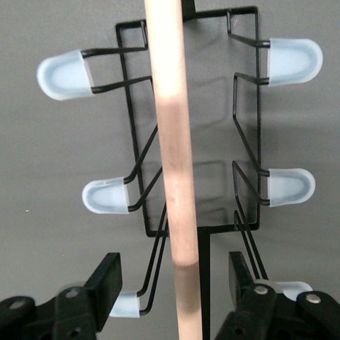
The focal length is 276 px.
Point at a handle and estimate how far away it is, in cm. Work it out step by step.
Pixel: (178, 178)
Endpoints: (162, 171), (192, 167)
Size in pixels = sqrt((192 - 162)^2 + (171 - 167)^2) = 30 px
Real size: about 1.3 cm
Depth = focal length * real size / size in pixels = 276 * 1.3 / 30 = 12.0 cm
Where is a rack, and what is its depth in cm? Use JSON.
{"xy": [243, 127], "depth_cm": 29.1}
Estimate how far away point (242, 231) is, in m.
0.326
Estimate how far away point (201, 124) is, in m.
0.292
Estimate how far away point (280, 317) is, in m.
0.103
